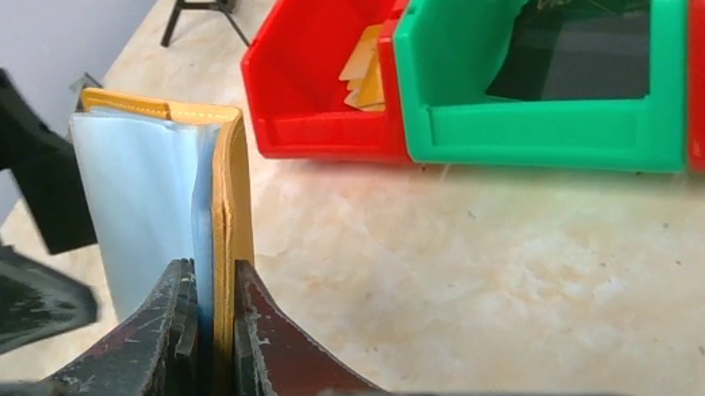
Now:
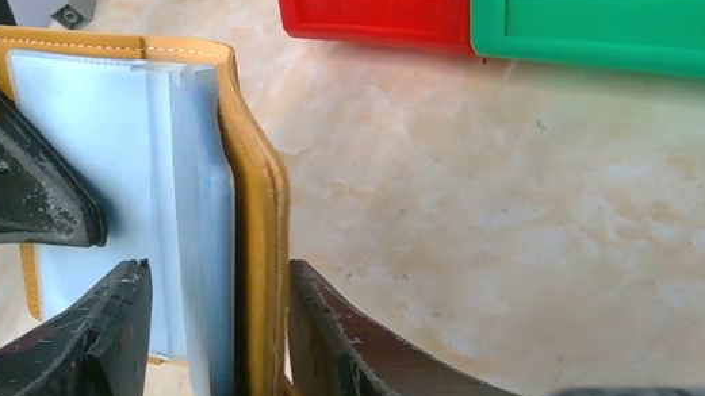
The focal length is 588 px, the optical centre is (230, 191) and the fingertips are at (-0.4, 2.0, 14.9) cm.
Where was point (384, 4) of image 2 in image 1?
[340, 127]
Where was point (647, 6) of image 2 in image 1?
[532, 116]
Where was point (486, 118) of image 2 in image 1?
[429, 212]
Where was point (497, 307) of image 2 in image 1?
[452, 365]
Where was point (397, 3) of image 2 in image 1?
[349, 126]
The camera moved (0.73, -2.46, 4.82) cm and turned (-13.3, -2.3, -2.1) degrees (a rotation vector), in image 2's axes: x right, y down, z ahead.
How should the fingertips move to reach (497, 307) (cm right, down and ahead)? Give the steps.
In image 1: (452, 365)
Lens distortion: small
With the camera's turn undone = (452, 365) rotated by (13.3, 2.3, 2.1) degrees = (466, 233)
Shift in y = 233 - 307 = -74 px
Pixels from centre = 233 - 191 = 42 px
Depth = (focal length · move down - pixels from centre · move ahead) / shift = (588 · (-2.46) - 42 · 4.82) / (-74) = (-1446.48 - 202.44) / (-74) = -1648.92 / (-74) = 22.3 cm
Right of the camera = (x - centre x) · depth / focal length = (497 - 230) · 22.3 / 588 = 10.1 cm
Down from the camera = (y - centre y) · depth / focal length = (307 - 191) · 22.3 / 588 = 4.4 cm
Offset = (right, down, depth) - fingertips = (10.1, 4.4, 22.3) - (-0.4, 2.0, 14.9) = (10.5, 2.4, 7.4) cm
Between the fingers? no
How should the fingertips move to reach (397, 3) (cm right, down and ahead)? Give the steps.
In image 1: (349, 126)
Lens distortion: small, but the shift is too small to rely on once the turn is undone
Depth by eye ≈ 27.1 cm
Right of the camera ≈ 7.8 cm
Down from the camera ≈ -8.8 cm
Offset = (right, down, depth) - fingertips = (7.8, -8.8, 27.1) - (-0.4, 2.0, 14.9) = (8.2, -10.8, 12.2) cm
Between the fingers? no
